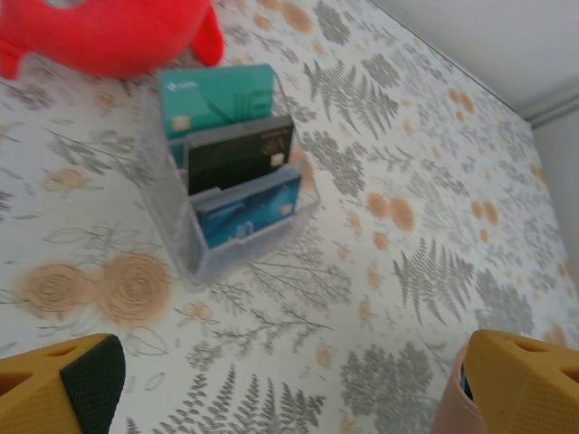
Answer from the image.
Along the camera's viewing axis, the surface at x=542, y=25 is 621 mm out.
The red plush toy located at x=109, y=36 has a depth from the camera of 217 mm.
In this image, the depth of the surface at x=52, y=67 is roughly 231 mm.
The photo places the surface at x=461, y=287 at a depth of 424 mm.
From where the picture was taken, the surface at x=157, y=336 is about 219 mm away.
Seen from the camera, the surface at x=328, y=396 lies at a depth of 275 mm.
